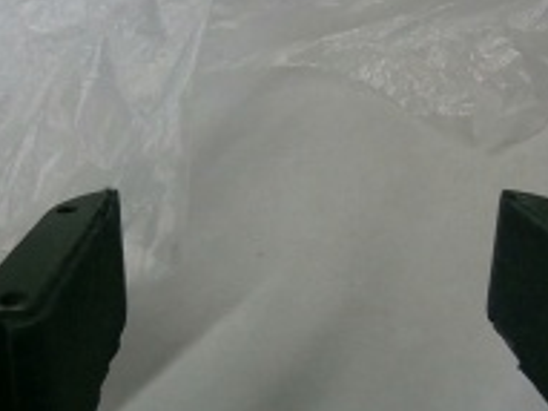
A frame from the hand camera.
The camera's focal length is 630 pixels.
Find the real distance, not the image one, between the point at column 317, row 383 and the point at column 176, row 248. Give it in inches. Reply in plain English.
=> The straight-line distance between the point at column 317, row 383 and the point at column 176, row 248 is 2.1 inches.
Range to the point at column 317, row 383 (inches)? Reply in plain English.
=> The image puts the point at column 317, row 383 at a depth of 6.1 inches.
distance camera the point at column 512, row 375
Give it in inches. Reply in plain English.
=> From the lens, the point at column 512, row 375 is about 6.1 inches away.
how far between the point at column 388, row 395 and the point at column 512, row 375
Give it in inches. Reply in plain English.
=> The distance from the point at column 388, row 395 to the point at column 512, row 375 is 1.2 inches.
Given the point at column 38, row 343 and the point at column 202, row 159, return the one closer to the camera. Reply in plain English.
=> Measured from the camera, the closer of the point at column 38, row 343 and the point at column 202, row 159 is the point at column 38, row 343.
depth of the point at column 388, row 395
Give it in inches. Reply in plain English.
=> The depth of the point at column 388, row 395 is 6.0 inches.
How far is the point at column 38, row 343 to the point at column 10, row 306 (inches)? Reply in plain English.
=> The distance separating the point at column 38, row 343 and the point at column 10, row 306 is roughly 0.3 inches.
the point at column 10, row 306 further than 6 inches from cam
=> no
